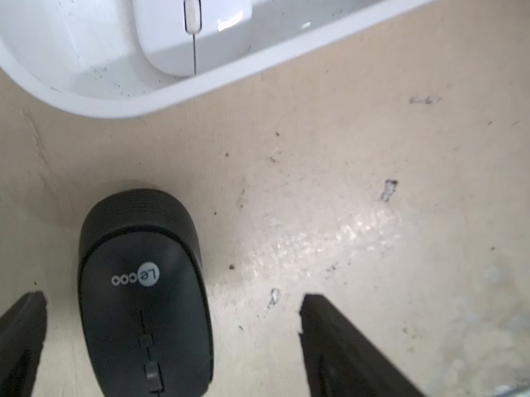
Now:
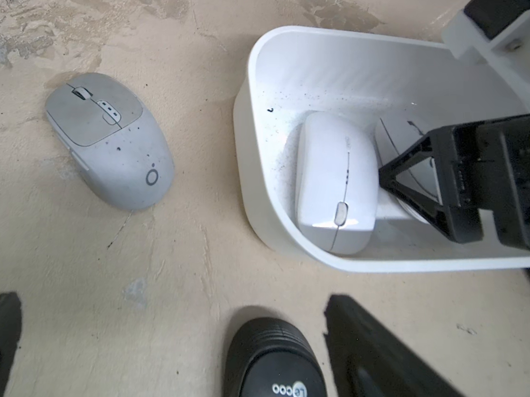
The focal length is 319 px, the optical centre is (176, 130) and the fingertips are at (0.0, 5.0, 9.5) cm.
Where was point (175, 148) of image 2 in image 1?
out of view
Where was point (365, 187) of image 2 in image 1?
out of view
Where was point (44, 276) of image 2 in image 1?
out of view
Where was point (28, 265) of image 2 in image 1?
out of view
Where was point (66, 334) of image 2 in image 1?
out of view
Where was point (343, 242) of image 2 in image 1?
[210, 55]
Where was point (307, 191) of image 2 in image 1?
[139, 1]
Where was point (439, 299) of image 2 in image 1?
[383, 73]
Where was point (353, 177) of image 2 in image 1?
out of view
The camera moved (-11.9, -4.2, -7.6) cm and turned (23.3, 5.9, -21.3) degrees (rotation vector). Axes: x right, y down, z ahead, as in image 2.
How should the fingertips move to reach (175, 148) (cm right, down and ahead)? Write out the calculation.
Match in image 1: out of view, so can't triangulate
Estimated depth ≈ 25.4 cm
Right of the camera = (x - centre x) * depth / focal length = (175 - 176) * 25.4 / 319 = -0.1 cm
Down from the camera = (y - centre y) * depth / focal length = (148 - 130) * 25.4 / 319 = 1.4 cm
From the fingertips = (right, down, depth) - fingertips = (-0.1, 1.4, 25.4) - (0.0, 5.0, 9.5) = (-0.1, -3.6, 15.9) cm
Between the fingers? no
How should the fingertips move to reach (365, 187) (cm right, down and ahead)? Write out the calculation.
Match in image 1: out of view, so can't triangulate
Estimated depth ≈ 23.2 cm
Right of the camera ≈ 13.8 cm
Down from the camera ≈ 4.0 cm
From the fingertips = (right, down, depth) - fingertips = (13.8, 4.0, 23.2) - (0.0, 5.0, 9.5) = (13.8, -1.0, 13.7) cm
Between the fingers? no
